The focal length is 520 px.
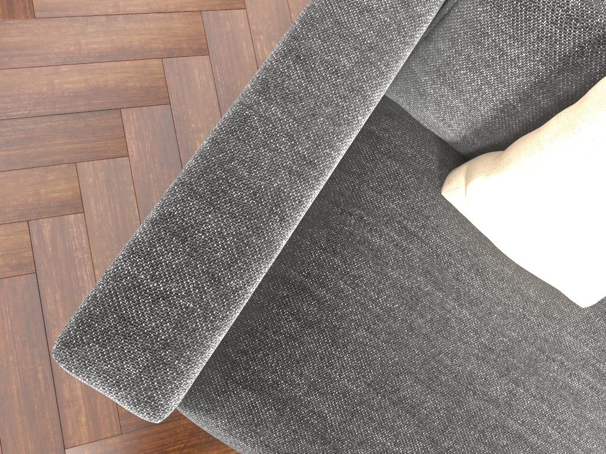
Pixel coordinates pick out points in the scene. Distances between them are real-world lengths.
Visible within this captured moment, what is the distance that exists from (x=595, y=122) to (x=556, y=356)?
1.99 feet

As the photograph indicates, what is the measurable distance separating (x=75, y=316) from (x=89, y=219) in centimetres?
68

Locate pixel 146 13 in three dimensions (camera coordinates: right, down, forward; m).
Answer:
(-0.44, -0.63, 1.48)

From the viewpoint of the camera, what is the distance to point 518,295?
1.24 metres

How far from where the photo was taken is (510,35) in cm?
97

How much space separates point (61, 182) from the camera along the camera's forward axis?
1.36 metres

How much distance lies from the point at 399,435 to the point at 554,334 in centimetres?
46

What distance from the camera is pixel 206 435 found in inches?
54.1

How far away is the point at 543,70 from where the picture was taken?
985mm

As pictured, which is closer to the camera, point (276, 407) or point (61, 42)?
point (276, 407)

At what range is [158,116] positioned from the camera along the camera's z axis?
1.45m

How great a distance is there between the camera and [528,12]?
36.8 inches

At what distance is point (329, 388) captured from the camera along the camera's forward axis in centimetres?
108

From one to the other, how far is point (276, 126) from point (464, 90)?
1.53 feet

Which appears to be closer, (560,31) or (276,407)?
(560,31)

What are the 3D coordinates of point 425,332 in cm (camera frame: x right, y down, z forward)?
(27, 21, 116)

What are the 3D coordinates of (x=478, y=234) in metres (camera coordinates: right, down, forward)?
(0.41, -0.01, 1.23)

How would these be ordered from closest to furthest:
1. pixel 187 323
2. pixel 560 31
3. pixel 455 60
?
pixel 187 323 → pixel 560 31 → pixel 455 60

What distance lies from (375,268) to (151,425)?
71 centimetres

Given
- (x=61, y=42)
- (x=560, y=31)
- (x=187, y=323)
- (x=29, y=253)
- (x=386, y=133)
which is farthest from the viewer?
(x=61, y=42)

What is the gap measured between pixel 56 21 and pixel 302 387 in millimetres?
1158

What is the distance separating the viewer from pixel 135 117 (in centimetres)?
143

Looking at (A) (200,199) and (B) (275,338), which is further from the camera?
(B) (275,338)
